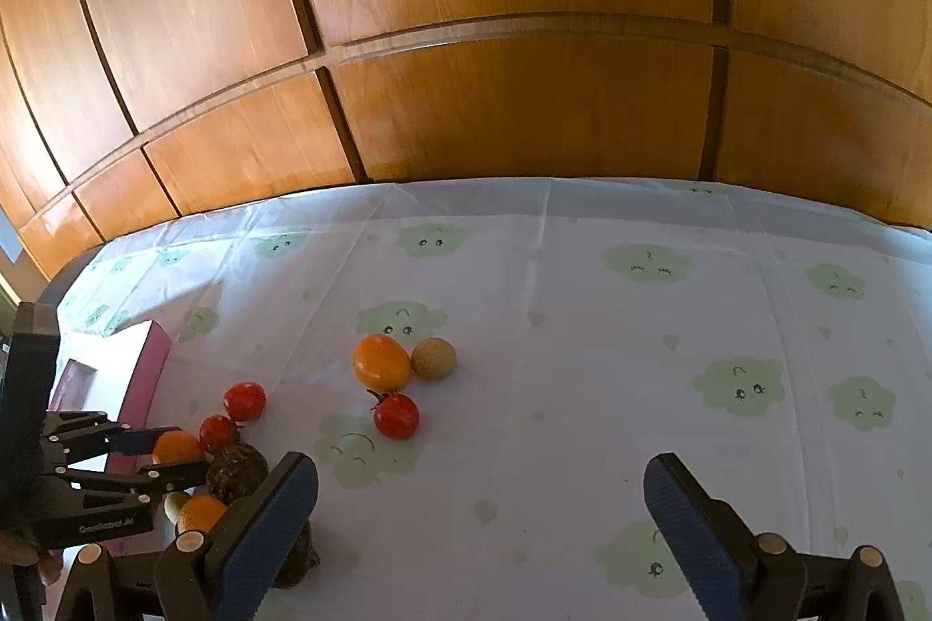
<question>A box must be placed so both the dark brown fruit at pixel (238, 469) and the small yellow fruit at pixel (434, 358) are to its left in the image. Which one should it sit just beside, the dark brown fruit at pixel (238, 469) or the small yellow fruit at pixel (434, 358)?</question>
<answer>the small yellow fruit</answer>
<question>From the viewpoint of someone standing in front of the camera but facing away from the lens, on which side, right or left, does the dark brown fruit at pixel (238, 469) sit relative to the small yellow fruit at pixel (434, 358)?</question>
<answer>left</answer>
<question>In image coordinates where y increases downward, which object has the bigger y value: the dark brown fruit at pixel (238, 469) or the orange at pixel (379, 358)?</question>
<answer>the dark brown fruit</answer>
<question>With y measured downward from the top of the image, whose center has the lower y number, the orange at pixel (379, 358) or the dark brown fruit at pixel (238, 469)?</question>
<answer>the orange</answer>
